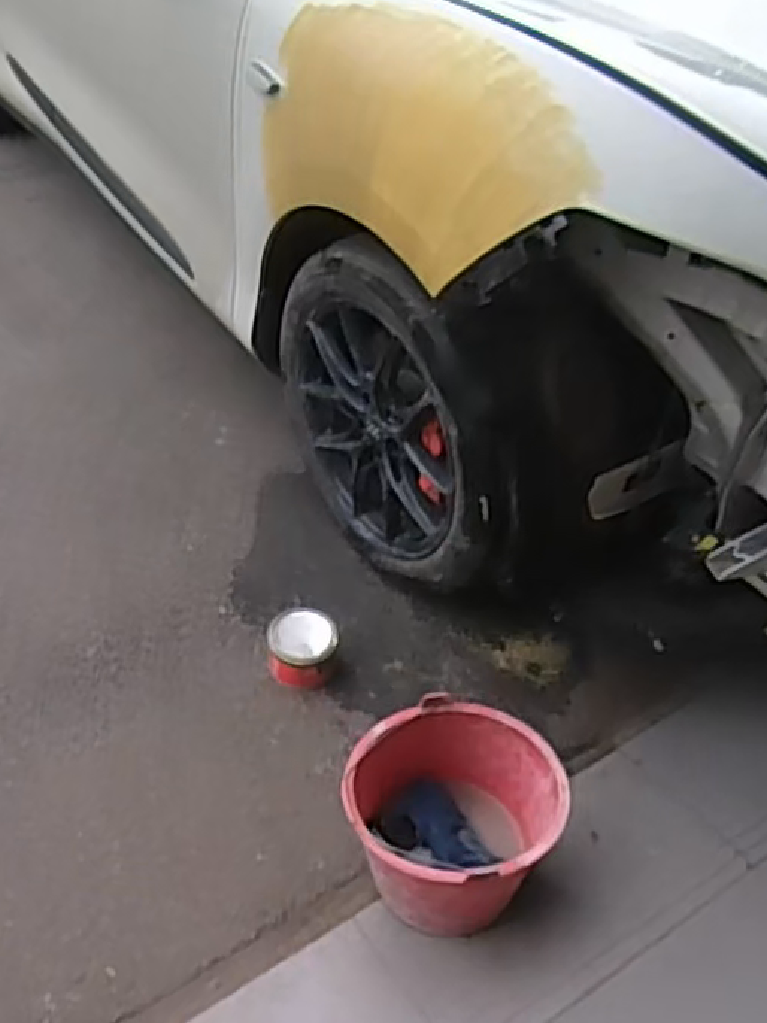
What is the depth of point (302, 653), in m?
1.769
